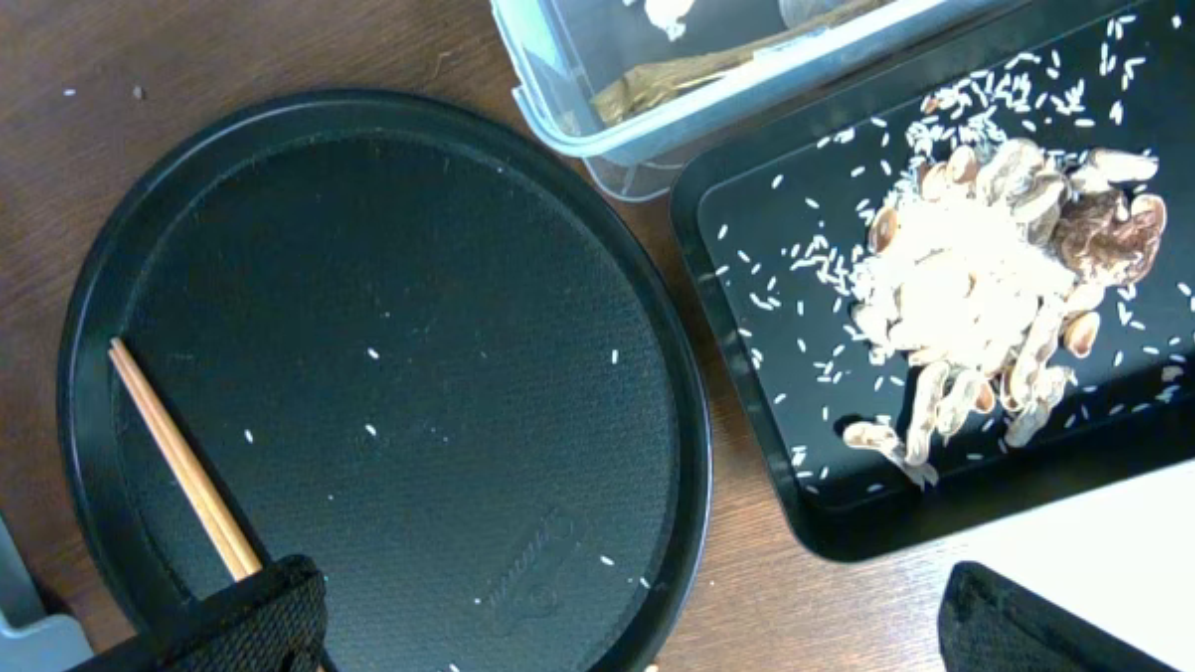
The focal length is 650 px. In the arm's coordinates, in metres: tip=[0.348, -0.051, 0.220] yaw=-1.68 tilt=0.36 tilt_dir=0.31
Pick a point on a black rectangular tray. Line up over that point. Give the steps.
Black rectangular tray: at (857, 513)
Where the gripper would land: (700, 386)
Offset right in the image ~ 0.075 m
Offset up in the image ~ -0.061 m
Image right, in the arm's axes = (cos(yaw), sin(yaw)) = (cos(-1.68), sin(-1.68)) = (-0.109, -0.994)
Image up, in the arm's axes = (-sin(yaw), cos(yaw)) = (0.994, -0.109)
Move = offset right * image right + offset up * image up = 0.075 * (-0.109, -0.994) + (-0.061) * (0.994, -0.109) = (-0.069, -0.068) m
Target = tip + move = (0.348, -0.051) + (-0.069, -0.068) = (0.279, -0.119) m
Distance to move = sqrt((-0.069)**2 + (-0.068)**2) = 0.097 m
Lined up before moving (within 0.02 m)? 0.097 >= 0.02, so no
